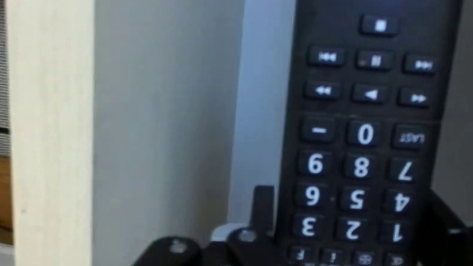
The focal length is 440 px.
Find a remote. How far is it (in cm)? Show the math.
Location: (371, 111)
Endpoints: (285, 115), (439, 131)
Size in pixels = √((439 - 285)² + (131 - 115)²) = 155 px
Physical size ≈ 4.9 cm
Distance = focal length × physical size / size in pixels = 440 × 4.9 / 155 = 13.9 cm
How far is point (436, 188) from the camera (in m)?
0.295
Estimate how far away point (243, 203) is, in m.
0.320
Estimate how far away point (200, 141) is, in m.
0.240
